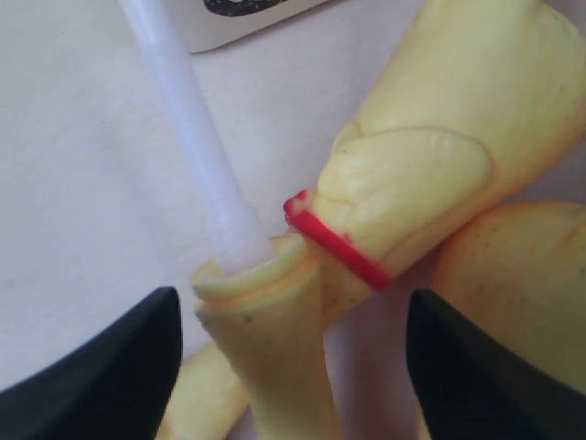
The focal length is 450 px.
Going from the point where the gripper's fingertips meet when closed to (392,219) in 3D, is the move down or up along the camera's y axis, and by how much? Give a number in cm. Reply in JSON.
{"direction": "up", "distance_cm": 2.5}

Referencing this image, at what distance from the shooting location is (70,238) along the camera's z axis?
0.670ft

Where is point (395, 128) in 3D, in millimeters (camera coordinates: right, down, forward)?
(34, -23, 147)

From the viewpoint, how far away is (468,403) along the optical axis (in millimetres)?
84

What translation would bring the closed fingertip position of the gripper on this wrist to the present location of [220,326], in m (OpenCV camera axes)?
(-0.022, 0.004, 0.007)

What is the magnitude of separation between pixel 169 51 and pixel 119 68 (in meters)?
0.03

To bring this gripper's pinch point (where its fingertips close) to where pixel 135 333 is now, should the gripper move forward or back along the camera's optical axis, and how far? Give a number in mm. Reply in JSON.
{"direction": "back", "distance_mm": 29}

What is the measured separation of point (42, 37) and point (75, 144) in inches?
2.38

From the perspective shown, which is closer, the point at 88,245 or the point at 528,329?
the point at 528,329

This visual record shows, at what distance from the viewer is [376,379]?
0.643 ft

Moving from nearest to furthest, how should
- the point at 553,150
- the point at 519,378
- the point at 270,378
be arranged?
the point at 519,378 → the point at 270,378 → the point at 553,150

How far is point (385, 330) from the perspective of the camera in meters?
0.20

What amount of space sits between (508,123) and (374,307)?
0.325ft

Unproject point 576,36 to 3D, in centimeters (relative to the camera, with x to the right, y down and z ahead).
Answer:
(9.3, -5.4, 14.9)

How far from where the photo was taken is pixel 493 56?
0.14 meters

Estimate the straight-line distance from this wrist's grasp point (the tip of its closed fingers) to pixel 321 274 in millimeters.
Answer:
36

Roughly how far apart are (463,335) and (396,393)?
0.12m

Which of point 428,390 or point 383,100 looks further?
point 383,100

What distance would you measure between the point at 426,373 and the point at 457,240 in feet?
0.26

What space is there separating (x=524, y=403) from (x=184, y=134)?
184 mm

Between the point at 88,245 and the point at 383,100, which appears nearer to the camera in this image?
the point at 383,100

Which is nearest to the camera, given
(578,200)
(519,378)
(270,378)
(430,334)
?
(519,378)

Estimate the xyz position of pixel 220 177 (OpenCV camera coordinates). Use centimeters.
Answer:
(-3.4, -1.1, 21.3)

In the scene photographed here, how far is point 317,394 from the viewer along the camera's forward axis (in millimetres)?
135

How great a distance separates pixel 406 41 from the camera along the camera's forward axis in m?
0.17

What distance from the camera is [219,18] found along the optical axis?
0.22m

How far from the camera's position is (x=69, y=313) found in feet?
0.65
